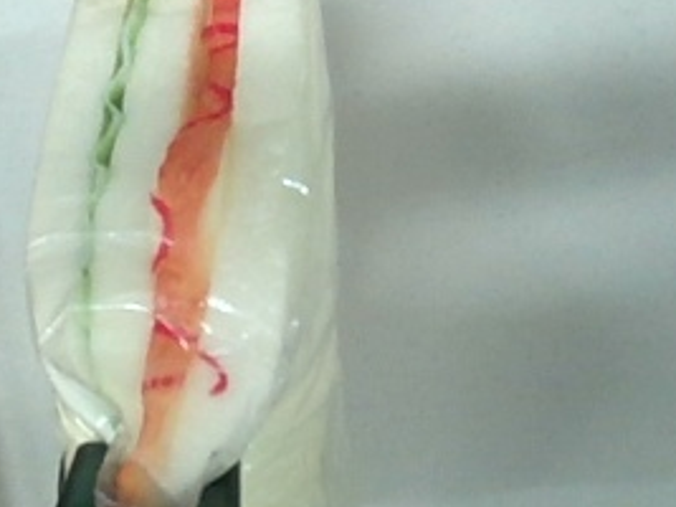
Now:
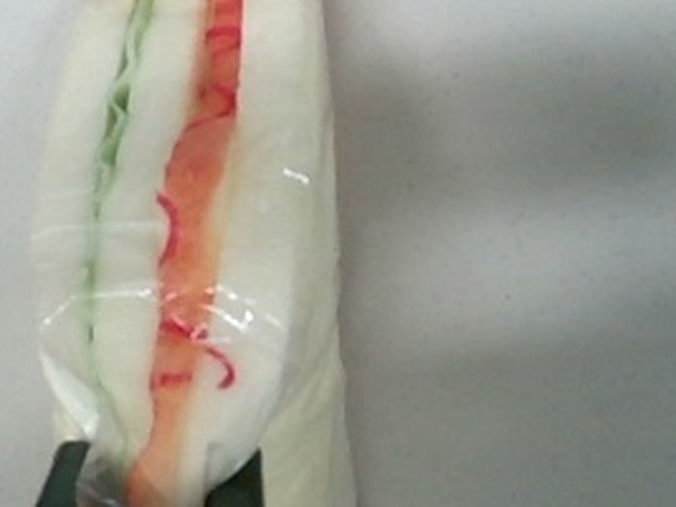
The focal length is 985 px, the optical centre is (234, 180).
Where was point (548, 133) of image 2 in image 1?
[538, 85]
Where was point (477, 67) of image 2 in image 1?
[485, 30]
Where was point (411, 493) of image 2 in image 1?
[414, 375]
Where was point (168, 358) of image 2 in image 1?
moved
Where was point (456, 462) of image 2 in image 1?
[452, 351]
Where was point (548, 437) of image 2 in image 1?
[526, 331]
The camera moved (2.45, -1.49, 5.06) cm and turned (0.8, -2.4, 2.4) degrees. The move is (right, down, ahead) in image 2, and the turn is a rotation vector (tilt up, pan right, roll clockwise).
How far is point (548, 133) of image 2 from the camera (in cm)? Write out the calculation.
Same point in image 1: (538, 85)
Lens distortion: small
Without the rotation = (538, 85) rotated by (-0.8, 2.4, -2.4) degrees = (579, 84)
Disparity in y = 84 - 133 = -49 px
Pixels from centre = 84 - 180 = -96 px
Depth = (focal length * move down - pixels from centre * move ahead) / disparity = (985 * (-1.49) - (-96) * 5.06) / (-49) = (-1467.65 - (-485.76)) / (-49) = -981.89 / (-49) = 20.0 cm
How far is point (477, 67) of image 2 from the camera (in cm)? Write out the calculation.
Same point in image 1: (485, 30)
Lens distortion: small
Without the rotation = (485, 30) rotated by (-0.8, 2.4, -2.4) degrees = (523, 31)
Disparity in x = 523 - 477 = 46 px
Pixels from centre = 523 - 234 = 289 px
Depth = (focal length * move right - pixels from centre * move ahead) / disparity = (985 * 2.45 - 289 * 5.06) / 46 = (2413.25 - 1462.34) / 46 = 950.91 / 46 = 20.7 cm
